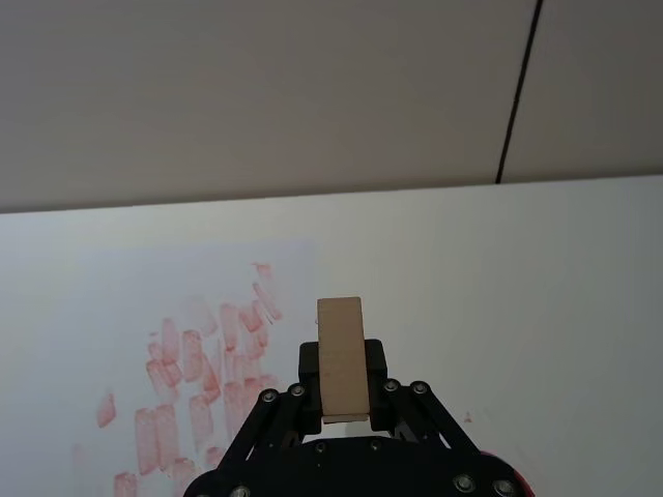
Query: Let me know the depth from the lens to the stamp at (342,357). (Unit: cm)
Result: Approximately 16.2 centimeters.
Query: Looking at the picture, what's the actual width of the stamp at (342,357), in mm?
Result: About 19 millimeters across.
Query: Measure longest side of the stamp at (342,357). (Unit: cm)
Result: Roughly 4.8 centimeters.
